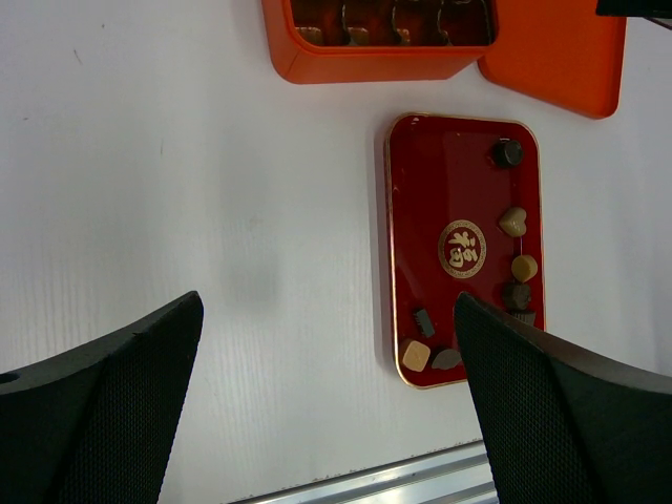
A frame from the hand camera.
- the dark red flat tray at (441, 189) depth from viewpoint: 38.2 cm
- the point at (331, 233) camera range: 34.6 cm
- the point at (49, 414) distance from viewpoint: 7.0 cm
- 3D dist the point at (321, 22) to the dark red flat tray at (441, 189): 17.5 cm
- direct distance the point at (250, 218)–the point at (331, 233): 6.8 cm
